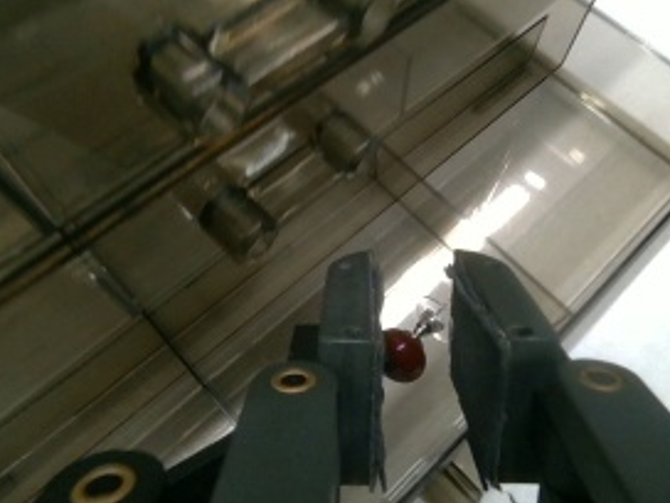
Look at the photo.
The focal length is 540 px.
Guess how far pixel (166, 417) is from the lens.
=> 0.128 m.
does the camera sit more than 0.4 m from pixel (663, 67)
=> No.
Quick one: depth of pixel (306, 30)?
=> 0.067 m.
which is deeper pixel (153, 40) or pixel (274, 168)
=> Pixel (274, 168).
